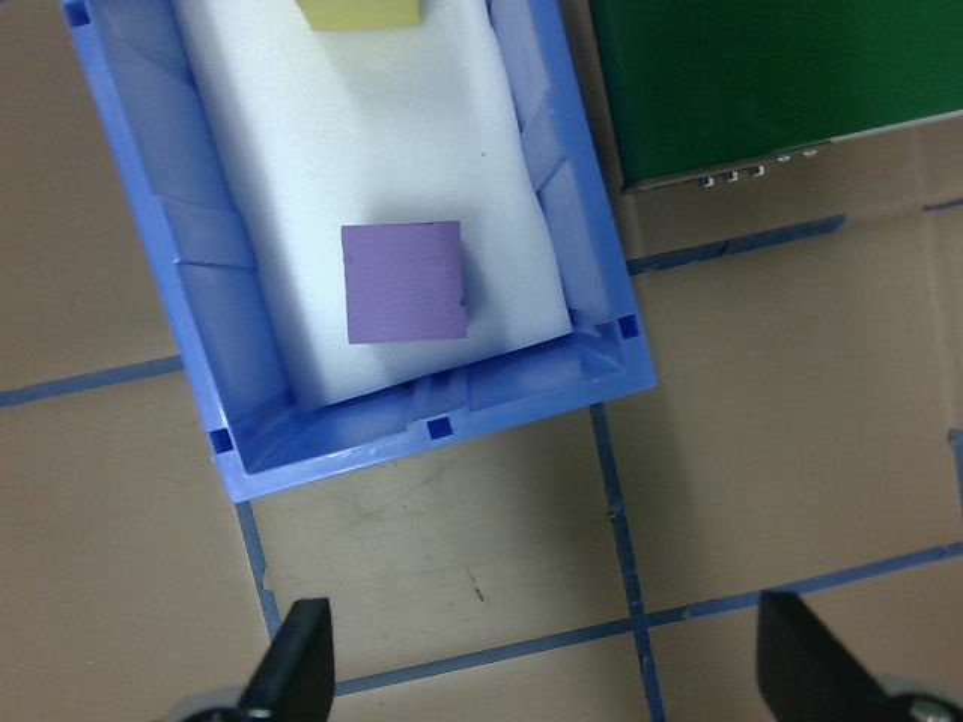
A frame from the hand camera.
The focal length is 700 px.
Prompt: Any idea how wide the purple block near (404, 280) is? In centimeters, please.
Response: About 6.0 centimeters.

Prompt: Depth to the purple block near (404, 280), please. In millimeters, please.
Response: About 355 millimeters.

